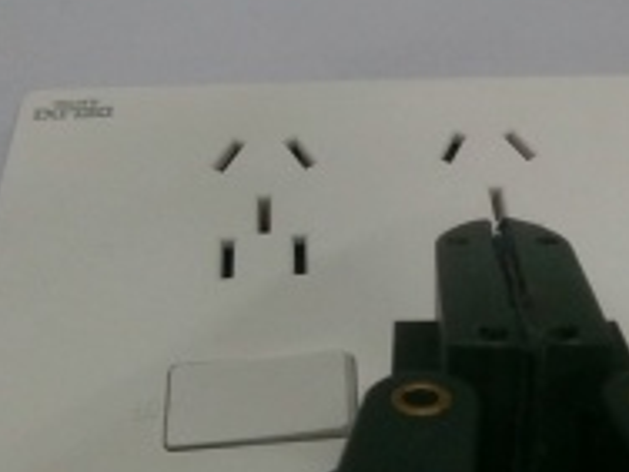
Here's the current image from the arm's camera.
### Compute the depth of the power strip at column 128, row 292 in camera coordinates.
Around 12.9 centimetres.

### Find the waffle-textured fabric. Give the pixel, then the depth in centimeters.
I'd need a view that shows the waffle-textured fabric, and this one doesn't.

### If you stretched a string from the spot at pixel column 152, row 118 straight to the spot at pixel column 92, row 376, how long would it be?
~5.4 centimetres

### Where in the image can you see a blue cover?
This photo doesn't show any blue cover.

